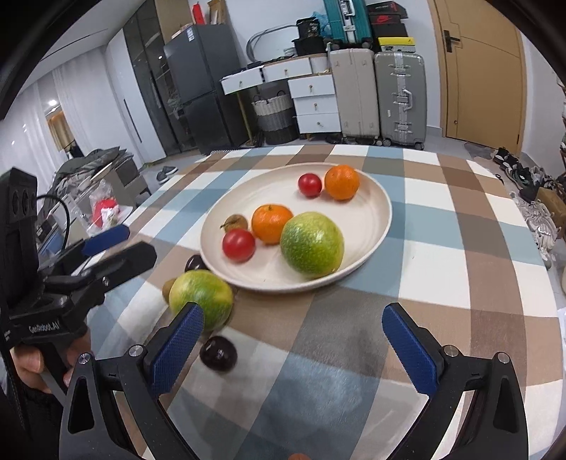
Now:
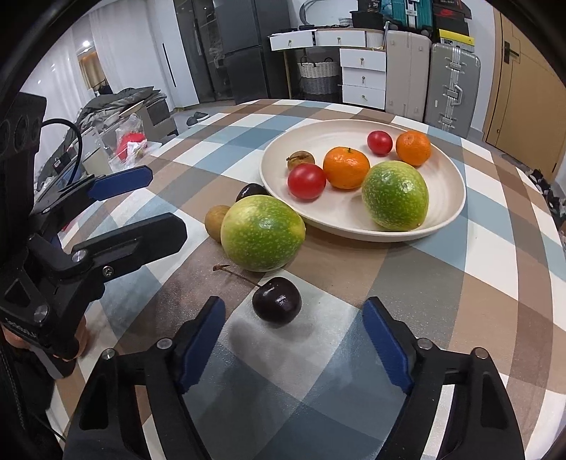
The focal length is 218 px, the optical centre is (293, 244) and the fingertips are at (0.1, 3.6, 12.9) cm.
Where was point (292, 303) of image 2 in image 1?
[229, 355]
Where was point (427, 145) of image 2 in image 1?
[353, 176]
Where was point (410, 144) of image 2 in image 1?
[336, 181]
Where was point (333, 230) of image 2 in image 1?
[256, 290]
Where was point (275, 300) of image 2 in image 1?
[215, 354]
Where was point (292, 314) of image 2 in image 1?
[230, 363]
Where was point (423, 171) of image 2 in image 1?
[354, 203]
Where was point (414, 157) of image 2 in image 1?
[342, 192]
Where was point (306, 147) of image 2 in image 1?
[244, 205]
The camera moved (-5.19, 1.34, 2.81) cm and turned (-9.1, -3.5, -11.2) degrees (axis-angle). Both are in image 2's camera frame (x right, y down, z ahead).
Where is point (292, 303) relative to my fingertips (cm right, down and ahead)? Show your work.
Same point in image 1: (229, 355)
Lens distortion: too large to triangulate
Depth by eye ~ 12.4 cm
Right of the camera = (x - centre x) * depth / focal length = (292 - 293) * 12.4 / 218 = -0.1 cm
Down from the camera = (y - centre y) * depth / focal length = (303 - 244) * 12.4 / 218 = 3.4 cm
From the fingertips = (right, down, depth) - fingertips = (-0.1, 3.4, 12.4) - (0.1, 3.6, 12.9) = (-0.2, -0.2, -0.5) cm
Between the fingers? yes
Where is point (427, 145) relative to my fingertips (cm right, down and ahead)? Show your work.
Same point in image 1: (353, 176)
Lens distortion: too large to triangulate
Depth by eye ~ 20.0 cm
Right of the camera ~ 15.7 cm
Down from the camera ~ -11.7 cm
From the fingertips = (right, down, depth) - fingertips = (15.7, -11.7, 20.0) - (0.1, 3.6, 12.9) = (15.6, -15.3, 7.1) cm
Between the fingers? no
